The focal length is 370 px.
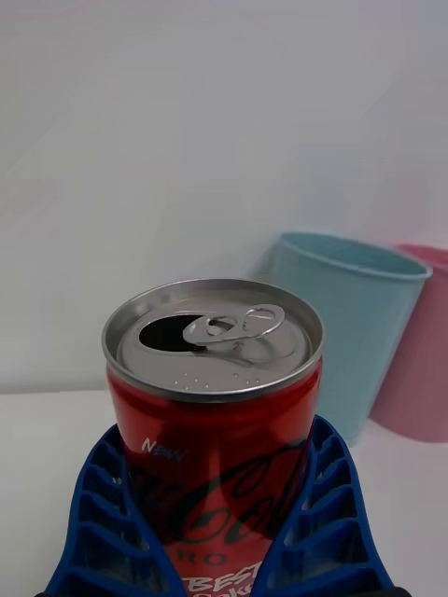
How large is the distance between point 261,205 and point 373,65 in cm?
19.8

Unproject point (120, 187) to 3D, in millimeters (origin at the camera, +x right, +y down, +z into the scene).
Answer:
(-107, -118, 384)

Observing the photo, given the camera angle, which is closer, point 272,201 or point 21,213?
point 21,213

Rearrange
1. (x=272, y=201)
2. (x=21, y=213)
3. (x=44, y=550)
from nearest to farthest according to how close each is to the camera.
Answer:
(x=44, y=550)
(x=21, y=213)
(x=272, y=201)

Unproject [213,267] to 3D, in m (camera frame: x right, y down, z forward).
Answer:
(-0.011, -0.041, 0.448)

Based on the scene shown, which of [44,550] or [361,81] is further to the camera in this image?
[361,81]

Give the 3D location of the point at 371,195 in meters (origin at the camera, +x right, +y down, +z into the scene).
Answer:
(0.191, -0.136, 0.471)

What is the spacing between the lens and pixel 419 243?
523mm

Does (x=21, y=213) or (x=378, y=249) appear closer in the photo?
(x=21, y=213)

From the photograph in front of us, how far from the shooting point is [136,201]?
394 mm

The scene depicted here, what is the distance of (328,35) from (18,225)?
1.243 ft

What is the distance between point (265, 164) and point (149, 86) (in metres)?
0.15

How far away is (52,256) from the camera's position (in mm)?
392

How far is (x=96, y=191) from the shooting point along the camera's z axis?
1.244 feet

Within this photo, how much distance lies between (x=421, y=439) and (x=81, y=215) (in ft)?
1.65

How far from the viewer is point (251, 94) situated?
1.260 ft

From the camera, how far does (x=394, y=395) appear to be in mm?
473

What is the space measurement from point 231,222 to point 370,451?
33.1 centimetres

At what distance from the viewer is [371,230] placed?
1.613 feet

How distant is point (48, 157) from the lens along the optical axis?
0.35 m

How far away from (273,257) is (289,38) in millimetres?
234

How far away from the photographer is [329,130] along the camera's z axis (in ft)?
1.39

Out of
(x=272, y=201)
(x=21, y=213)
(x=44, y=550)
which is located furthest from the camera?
(x=272, y=201)
